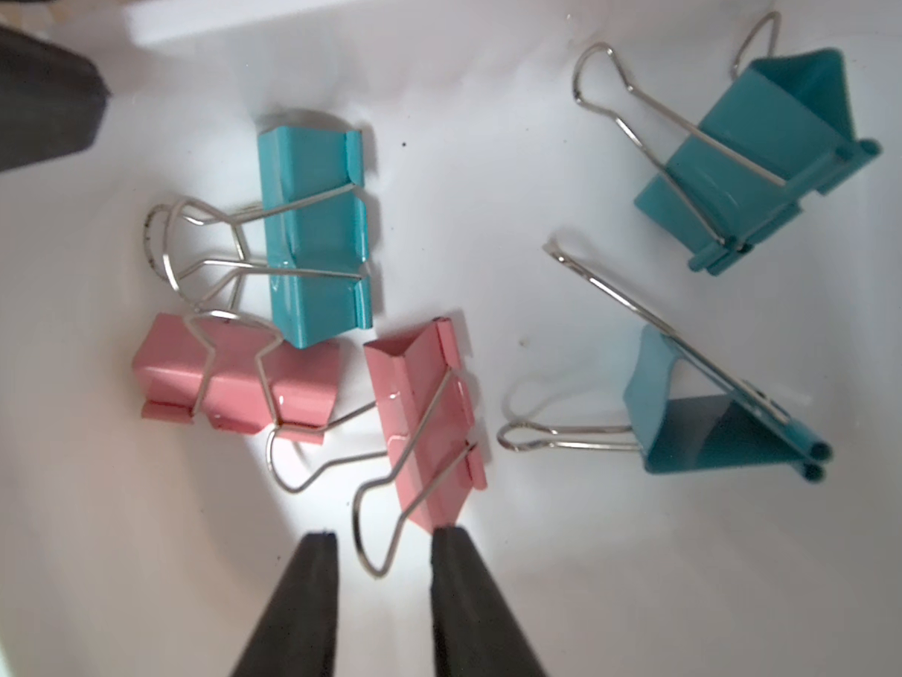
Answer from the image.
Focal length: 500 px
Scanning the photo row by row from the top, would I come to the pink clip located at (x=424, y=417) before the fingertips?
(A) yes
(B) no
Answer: A
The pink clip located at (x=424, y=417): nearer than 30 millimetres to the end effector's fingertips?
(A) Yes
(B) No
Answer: B
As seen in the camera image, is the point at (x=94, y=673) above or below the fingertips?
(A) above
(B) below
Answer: B
